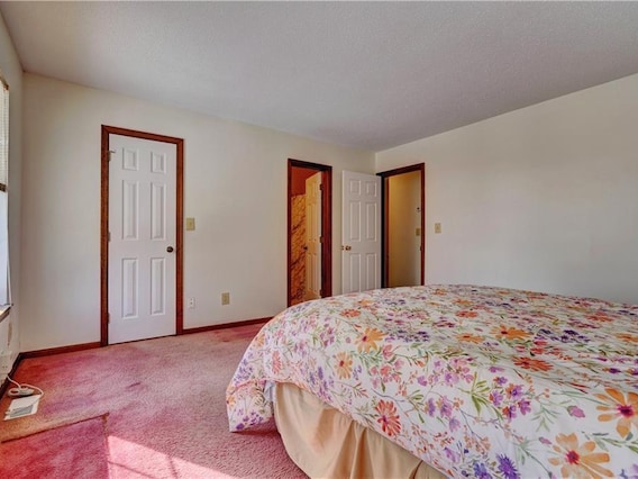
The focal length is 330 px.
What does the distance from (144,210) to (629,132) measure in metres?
4.02

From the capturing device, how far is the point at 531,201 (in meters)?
3.05

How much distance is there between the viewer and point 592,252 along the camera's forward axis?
8.82 ft

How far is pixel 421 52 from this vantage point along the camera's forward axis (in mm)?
2172

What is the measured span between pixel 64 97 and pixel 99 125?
0.30 m

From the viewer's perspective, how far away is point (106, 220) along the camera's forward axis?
9.12 ft

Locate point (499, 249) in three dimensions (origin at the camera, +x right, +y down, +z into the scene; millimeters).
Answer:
(1796, 95, 3278)

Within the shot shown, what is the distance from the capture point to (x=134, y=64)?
7.69 ft

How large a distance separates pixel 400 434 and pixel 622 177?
2858mm

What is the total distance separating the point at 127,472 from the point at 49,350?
185cm

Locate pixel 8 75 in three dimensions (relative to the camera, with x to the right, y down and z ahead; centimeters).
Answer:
(-198, -104, 205)

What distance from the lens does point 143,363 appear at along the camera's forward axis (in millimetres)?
2402

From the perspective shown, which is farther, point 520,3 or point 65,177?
point 65,177

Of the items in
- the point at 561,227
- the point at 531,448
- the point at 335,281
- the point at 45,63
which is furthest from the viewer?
the point at 335,281

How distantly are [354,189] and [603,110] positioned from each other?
100 inches

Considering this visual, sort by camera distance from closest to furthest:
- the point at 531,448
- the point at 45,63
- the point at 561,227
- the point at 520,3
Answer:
the point at 531,448 → the point at 520,3 → the point at 45,63 → the point at 561,227

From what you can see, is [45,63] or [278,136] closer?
[45,63]

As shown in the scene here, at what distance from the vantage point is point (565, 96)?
2.81 metres

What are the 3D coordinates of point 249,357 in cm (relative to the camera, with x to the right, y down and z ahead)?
(-33, 55, 154)

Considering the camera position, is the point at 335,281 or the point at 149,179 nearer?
the point at 149,179

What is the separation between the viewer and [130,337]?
2896 millimetres

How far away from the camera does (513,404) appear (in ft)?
2.31

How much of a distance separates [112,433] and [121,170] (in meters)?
2.15
